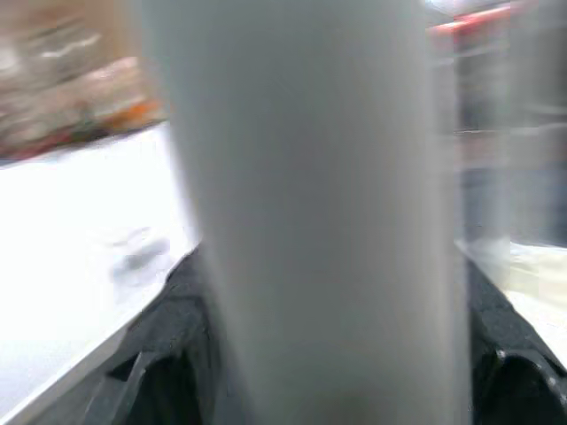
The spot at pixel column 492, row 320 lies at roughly 61 mm from the camera.
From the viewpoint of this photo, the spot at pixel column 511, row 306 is 66 mm away.
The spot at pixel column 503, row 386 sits 62 mm from the camera.
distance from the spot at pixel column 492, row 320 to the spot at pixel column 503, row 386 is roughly 13 mm
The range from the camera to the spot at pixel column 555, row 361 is 57 mm.
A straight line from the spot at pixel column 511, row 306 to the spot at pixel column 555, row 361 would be 11 mm long.
